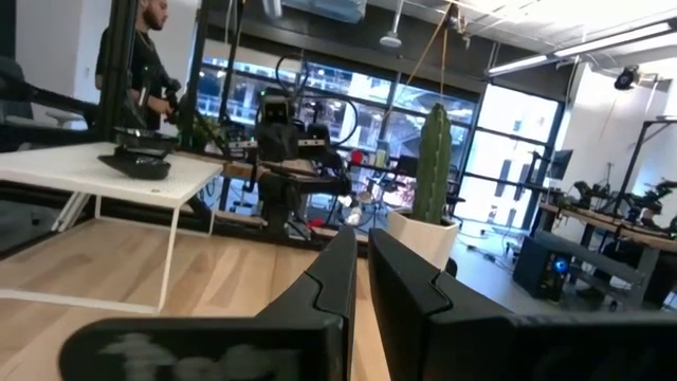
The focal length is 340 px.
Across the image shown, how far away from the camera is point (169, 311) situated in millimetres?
438

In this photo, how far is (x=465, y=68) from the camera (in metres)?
4.88

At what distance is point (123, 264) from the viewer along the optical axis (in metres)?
0.53

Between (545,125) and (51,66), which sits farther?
(545,125)

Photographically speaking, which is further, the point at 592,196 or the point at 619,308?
the point at 592,196

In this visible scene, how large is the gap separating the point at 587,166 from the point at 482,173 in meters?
1.33

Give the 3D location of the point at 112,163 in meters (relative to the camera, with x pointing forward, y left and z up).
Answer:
(0.417, 0.273, 0.030)

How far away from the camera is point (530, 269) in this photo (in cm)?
332.3

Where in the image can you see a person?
(135, 48)

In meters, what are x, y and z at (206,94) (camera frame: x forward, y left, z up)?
(4.351, 1.639, 1.183)

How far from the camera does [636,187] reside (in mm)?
3688

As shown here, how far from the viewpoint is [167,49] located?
382.0 centimetres

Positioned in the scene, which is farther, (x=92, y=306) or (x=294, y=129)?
(x=294, y=129)

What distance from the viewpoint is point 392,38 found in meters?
4.31

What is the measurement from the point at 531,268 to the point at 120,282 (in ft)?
11.95

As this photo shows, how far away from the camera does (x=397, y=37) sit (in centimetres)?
449.7

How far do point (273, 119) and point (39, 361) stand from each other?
1.478 ft

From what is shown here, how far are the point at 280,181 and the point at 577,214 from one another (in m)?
3.48
